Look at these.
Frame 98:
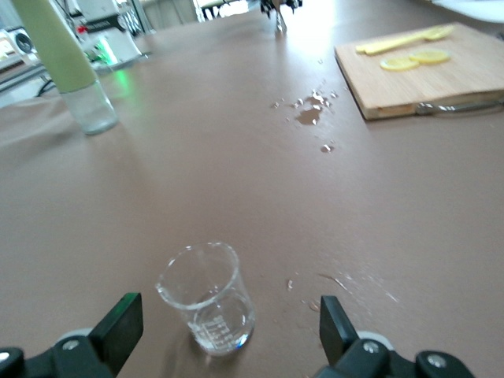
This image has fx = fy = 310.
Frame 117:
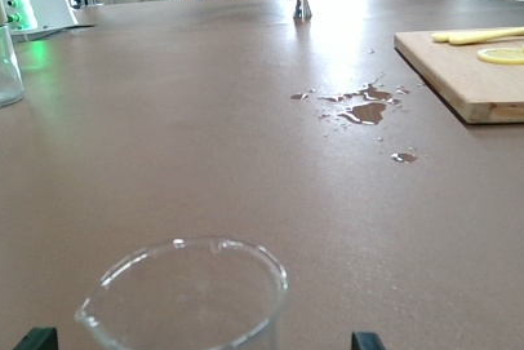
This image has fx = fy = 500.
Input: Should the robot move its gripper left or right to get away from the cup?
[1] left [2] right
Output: 2
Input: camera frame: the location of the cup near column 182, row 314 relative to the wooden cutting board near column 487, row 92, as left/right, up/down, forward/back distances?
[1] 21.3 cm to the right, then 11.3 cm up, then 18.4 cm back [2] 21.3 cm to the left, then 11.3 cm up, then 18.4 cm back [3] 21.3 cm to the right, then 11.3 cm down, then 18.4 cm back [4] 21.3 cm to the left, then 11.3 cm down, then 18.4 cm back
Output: 4
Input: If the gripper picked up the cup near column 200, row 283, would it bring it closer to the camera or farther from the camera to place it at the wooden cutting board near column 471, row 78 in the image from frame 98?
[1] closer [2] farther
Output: 2
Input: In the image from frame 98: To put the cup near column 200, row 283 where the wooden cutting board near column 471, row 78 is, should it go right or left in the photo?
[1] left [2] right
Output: 2
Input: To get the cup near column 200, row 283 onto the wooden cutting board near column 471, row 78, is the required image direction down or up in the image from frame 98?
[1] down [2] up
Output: 2
